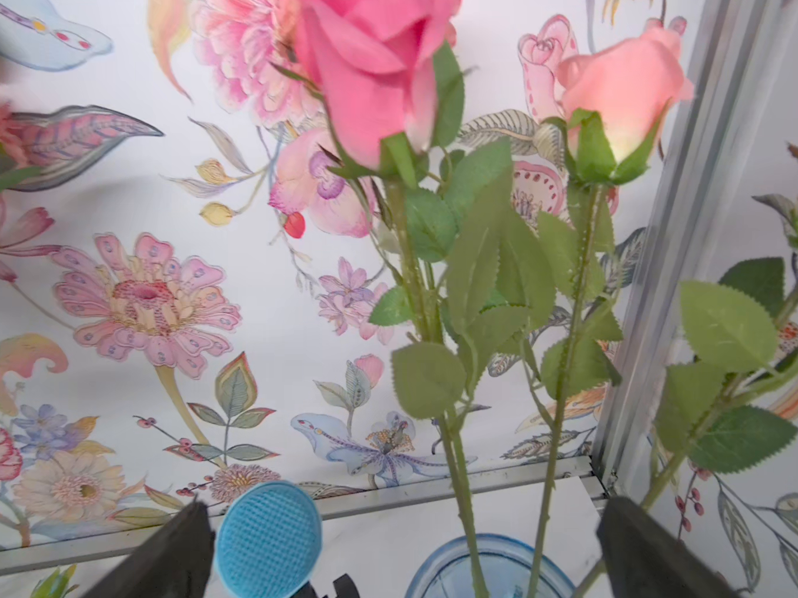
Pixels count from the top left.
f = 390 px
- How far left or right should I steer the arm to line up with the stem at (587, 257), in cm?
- The side offset from the fingertips to the stem at (587, 257) works out to 8.8 centimeters right.
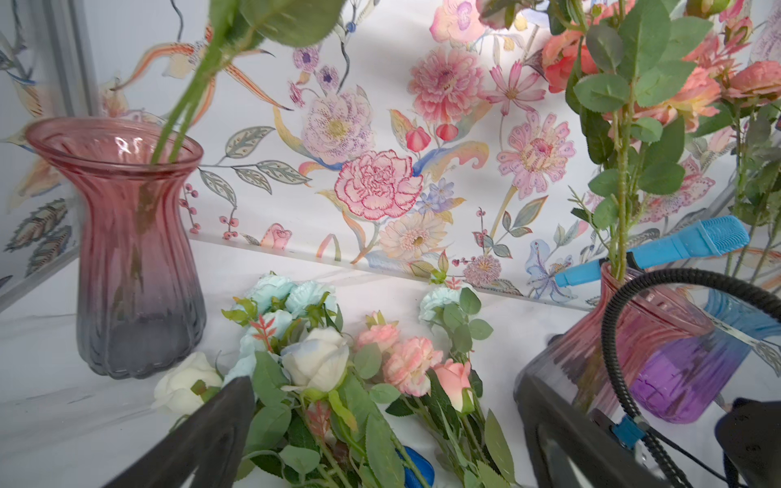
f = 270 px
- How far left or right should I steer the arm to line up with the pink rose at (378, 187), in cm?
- The side offset from the fingertips to the pink rose at (378, 187) works out to 1.5 centimeters left.
